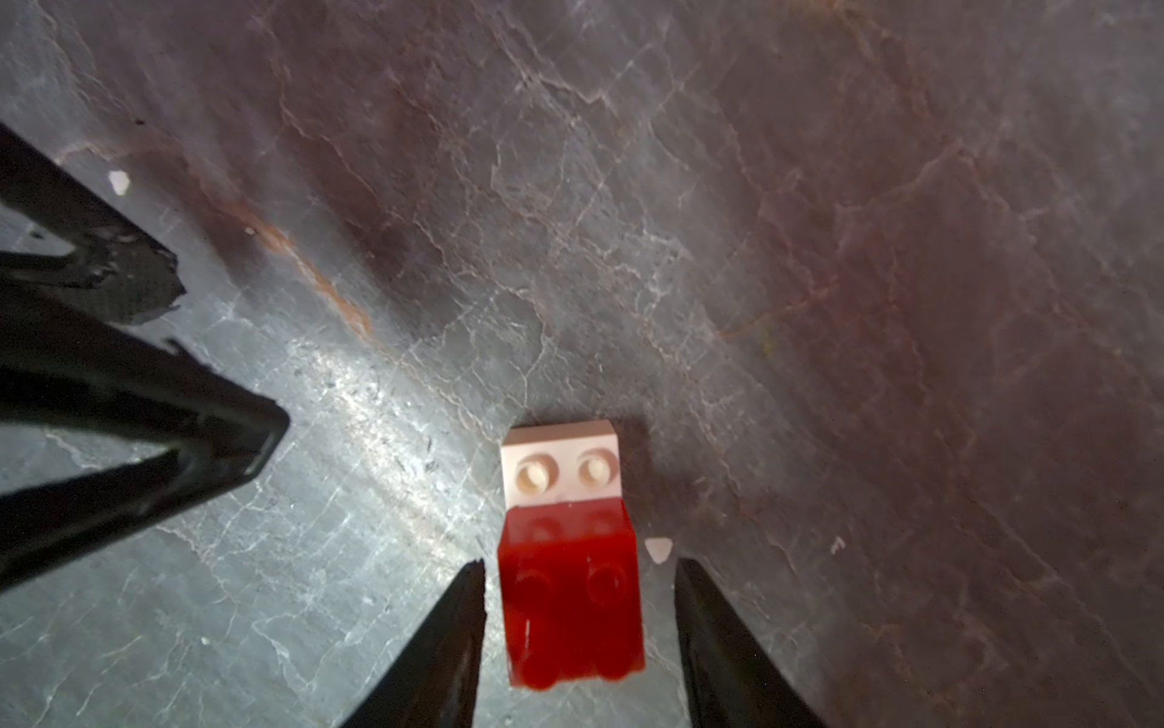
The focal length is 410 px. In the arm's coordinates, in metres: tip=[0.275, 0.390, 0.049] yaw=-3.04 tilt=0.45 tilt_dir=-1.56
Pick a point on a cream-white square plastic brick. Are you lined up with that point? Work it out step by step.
Cream-white square plastic brick: at (559, 461)
Where the gripper would land: (577, 590)
Gap right in the picture ≈ -0.005 m
Gap up in the picture ≈ 0.025 m
Picture right, in the arm's axes = (cos(yaw), sin(yaw)) = (cos(-3.04), sin(-3.04)) = (-0.995, -0.101)
Picture up, in the arm's axes = (-sin(yaw), cos(yaw)) = (0.101, -0.995)
Move = gap right * picture right + gap up * picture up = -0.005 * (-0.995, -0.101) + 0.025 * (0.101, -0.995) = (0.008, -0.024) m
Target = tip + move = (0.275, 0.390) + (0.008, -0.024) = (0.283, 0.366) m
Distance to move = sqrt(0.008^2 + (-0.024)^2) = 0.025 m
Lined up (within 0.02 m)? 0.025 >= 0.02, so no
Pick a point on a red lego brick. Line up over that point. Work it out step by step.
Red lego brick: at (567, 552)
Where the gripper would land: (577, 590)
Gap right in the picture ≈ -0.003 m
Gap up in the picture ≈ 0.010 m
Picture right, in the arm's axes = (cos(yaw), sin(yaw)) = (cos(-3.04), sin(-3.04)) = (-0.995, -0.101)
Picture up, in the arm's axes = (-sin(yaw), cos(yaw)) = (0.101, -0.995)
Move = gap right * picture right + gap up * picture up = -0.003 * (-0.995, -0.101) + 0.010 * (0.101, -0.995) = (0.004, -0.010) m
Target = tip + move = (0.275, 0.390) + (0.004, -0.010) = (0.279, 0.380) m
Distance to move = sqrt(0.004^2 + (-0.010)^2) = 0.011 m
Lined up already (within 0.02 m)? 0.011 < 0.02, so yes
